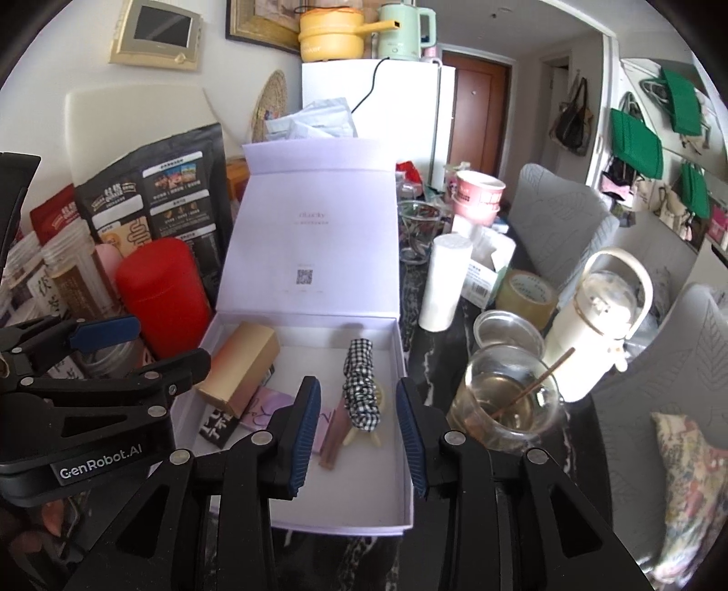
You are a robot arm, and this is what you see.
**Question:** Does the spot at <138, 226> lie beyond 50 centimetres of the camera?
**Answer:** no

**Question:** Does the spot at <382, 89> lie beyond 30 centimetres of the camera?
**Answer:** yes

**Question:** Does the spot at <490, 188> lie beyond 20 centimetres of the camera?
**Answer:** yes

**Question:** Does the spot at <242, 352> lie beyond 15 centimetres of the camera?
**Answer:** yes

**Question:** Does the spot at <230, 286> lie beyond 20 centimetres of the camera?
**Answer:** yes

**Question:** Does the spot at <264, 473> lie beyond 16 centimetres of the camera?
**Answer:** no

